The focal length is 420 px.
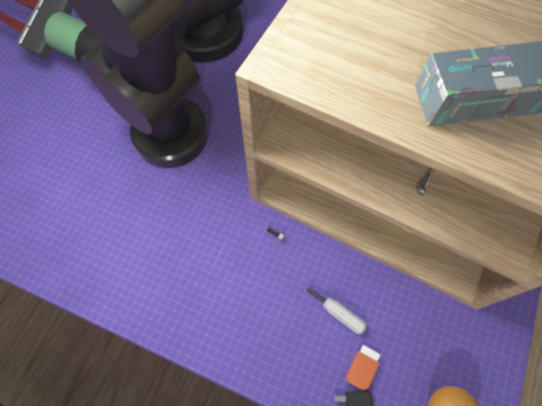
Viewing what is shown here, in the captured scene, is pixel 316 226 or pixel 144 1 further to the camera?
pixel 316 226

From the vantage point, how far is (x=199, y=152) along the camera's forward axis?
2.259ft

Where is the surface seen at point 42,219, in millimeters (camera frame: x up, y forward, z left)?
(-25, 654, 352)

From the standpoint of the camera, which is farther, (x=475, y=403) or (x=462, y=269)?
(x=462, y=269)

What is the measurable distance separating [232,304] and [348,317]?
0.16 m

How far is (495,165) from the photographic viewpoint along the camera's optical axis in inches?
14.21

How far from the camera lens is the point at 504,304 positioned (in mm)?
599

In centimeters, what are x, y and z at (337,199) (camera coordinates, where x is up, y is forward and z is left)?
(0.6, 65.1, -10.2)

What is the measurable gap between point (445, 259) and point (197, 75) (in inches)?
17.25

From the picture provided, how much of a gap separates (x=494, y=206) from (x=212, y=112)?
46.1cm

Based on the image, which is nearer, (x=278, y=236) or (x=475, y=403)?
(x=475, y=403)

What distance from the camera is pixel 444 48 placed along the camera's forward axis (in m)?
0.41

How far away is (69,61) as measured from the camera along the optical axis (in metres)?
0.78

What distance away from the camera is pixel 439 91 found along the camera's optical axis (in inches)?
13.62

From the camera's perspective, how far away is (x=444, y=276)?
23.73 inches

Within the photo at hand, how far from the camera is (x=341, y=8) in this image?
43.4 cm

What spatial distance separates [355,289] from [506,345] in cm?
21.4

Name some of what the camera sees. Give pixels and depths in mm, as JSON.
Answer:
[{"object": "screwdriver", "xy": [341, 313], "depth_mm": 579}, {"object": "plug", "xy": [363, 368], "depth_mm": 558}]
